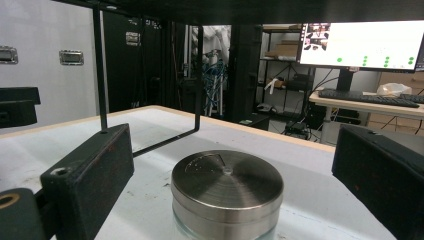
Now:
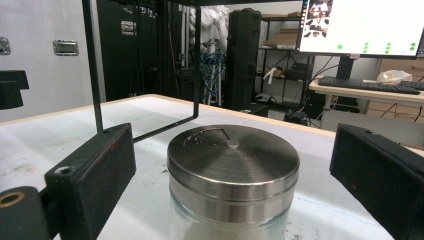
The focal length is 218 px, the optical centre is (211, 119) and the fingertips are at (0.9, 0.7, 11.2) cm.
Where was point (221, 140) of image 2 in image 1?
[218, 166]
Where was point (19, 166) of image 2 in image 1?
[29, 178]
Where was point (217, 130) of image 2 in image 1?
[214, 156]
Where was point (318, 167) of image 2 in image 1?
[313, 182]
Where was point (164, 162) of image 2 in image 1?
[166, 176]
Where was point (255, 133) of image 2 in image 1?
[248, 159]
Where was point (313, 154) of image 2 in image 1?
[310, 169]
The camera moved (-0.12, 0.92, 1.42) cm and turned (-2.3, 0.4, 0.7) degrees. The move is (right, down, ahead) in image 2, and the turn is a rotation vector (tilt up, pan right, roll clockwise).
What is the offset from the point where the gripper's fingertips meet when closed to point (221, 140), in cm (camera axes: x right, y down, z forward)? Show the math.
In image 1: (218, 166)
Lens distortion: small
With the camera's turn undone = (218, 166) rotated by (2.3, -0.4, -0.7) degrees = (217, 157)
Shift in y = 157 - 140 = 17 px
Pixels from centre = 157 - 119 = 38 px
Depth = (focal length * move down - pixels from centre * move ahead) / shift = (218 * 0.92 - 38 * 1.42) / 17 = (200.56 - 53.96) / 17 = 146.6 / 17 = 8.6 cm
Right of the camera = (x - centre x) * depth / focal length = (221 - 211) * 8.6 / 218 = 0.4 cm
Down from the camera = (y - centre y) * depth / focal length = (140 - 119) * 8.6 / 218 = 0.8 cm
From the fingertips = (right, down, depth) - fingertips = (0.4, 0.8, 8.6) - (0.9, 0.7, 11.2) = (-0.5, 0.1, -2.6) cm
Would closing now pinch that exact spot? maybe
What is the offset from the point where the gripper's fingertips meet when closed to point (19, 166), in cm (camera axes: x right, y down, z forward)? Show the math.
In image 1: (29, 178)
Lens distortion: small
With the camera's turn undone = (29, 178) rotated by (2.3, -0.4, -0.7) degrees = (29, 171)
Shift in x = 29 - 19 = 10 px
Pixels from centre = 29 - 211 = -182 px
Depth = (focal length * move right - pixels from centre * move ahead) / shift = (218 * (-0.12) - (-182) * 1.42) / 10 = (-26.16 - (-258.44)) / 10 = 232.28 / 10 = 23.2 cm
Right of the camera ≈ -20.7 cm
Down from the camera ≈ 5.1 cm
From the fingertips = (right, down, depth) - fingertips = (-20.7, 5.1, 23.2) - (0.9, 0.7, 11.2) = (-21.6, 4.4, 12.0) cm
Would closing now pinch that exact spot? no
